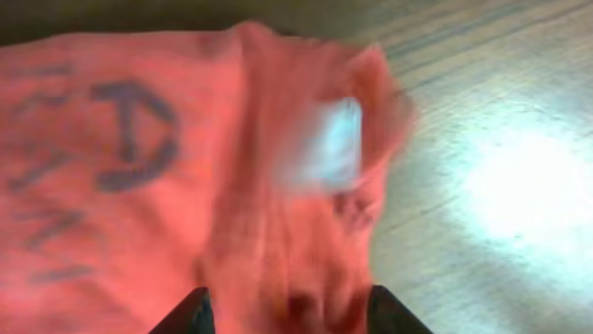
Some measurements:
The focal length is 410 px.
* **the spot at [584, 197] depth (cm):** 24.8
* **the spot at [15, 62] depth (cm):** 15.8
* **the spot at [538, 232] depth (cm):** 24.6
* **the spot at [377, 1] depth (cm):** 20.3
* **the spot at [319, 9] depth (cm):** 19.9
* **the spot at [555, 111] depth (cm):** 23.3
